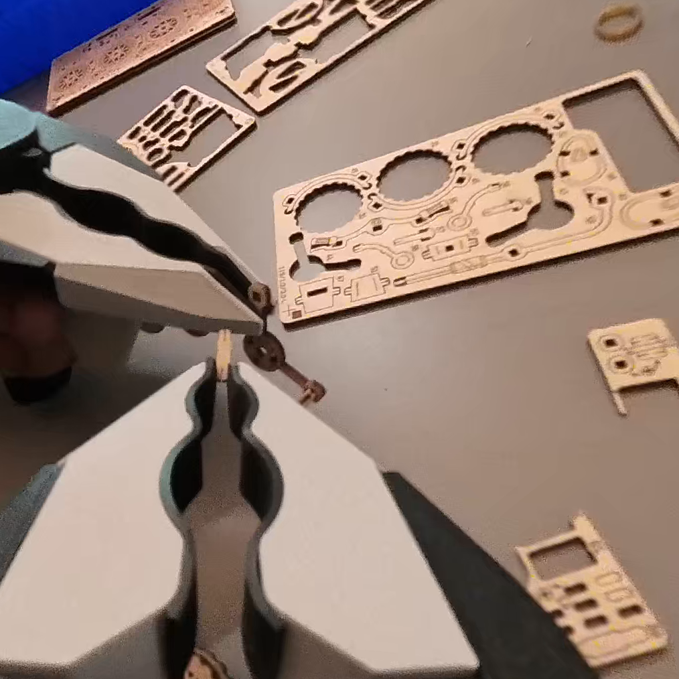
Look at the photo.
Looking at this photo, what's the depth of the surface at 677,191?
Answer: 24.2 cm.
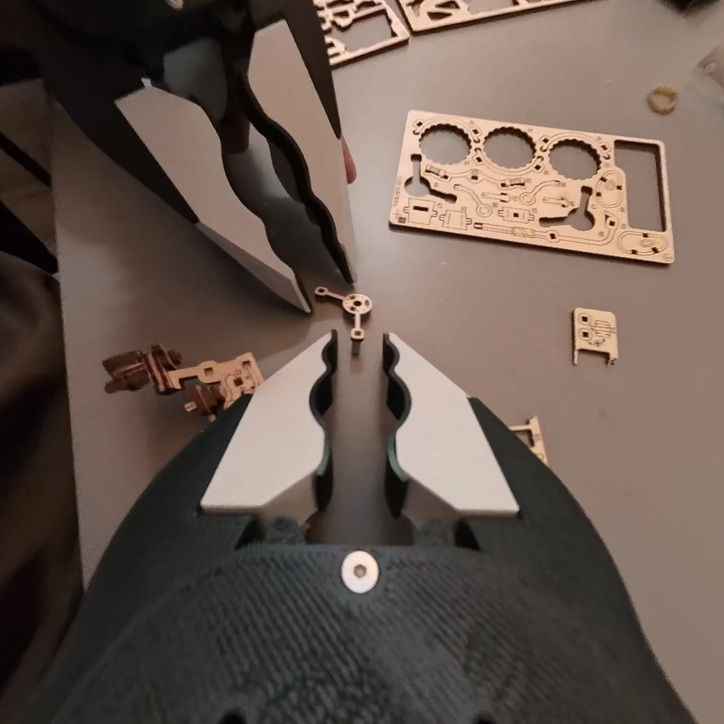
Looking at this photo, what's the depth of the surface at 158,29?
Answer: 9.8 cm.
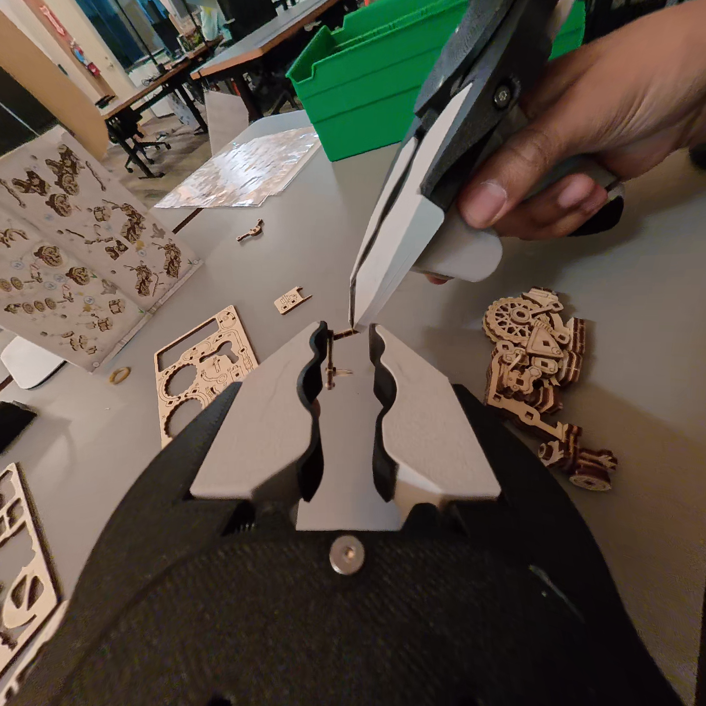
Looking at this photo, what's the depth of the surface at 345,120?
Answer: 36.6 cm.
